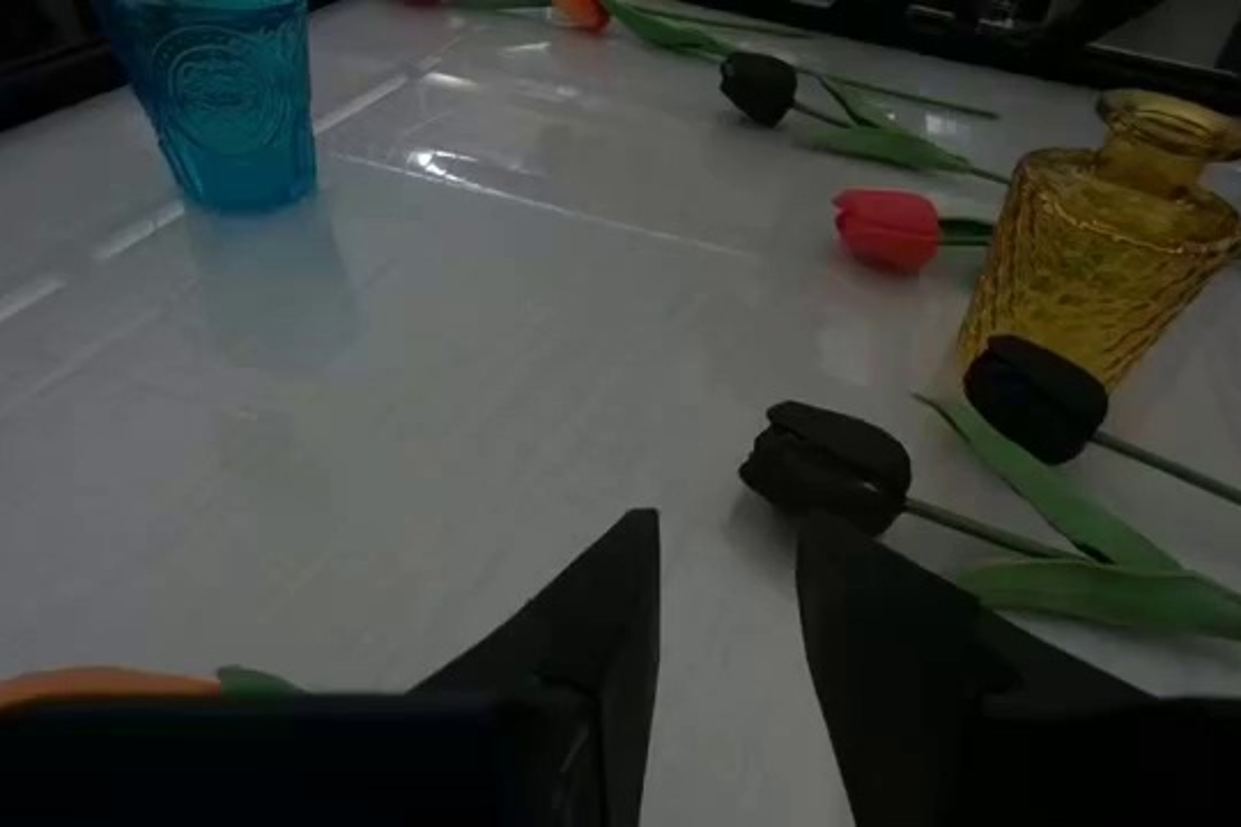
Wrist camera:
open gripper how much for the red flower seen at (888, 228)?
1.7 inches

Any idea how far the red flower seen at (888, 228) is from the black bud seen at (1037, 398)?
4.9 inches

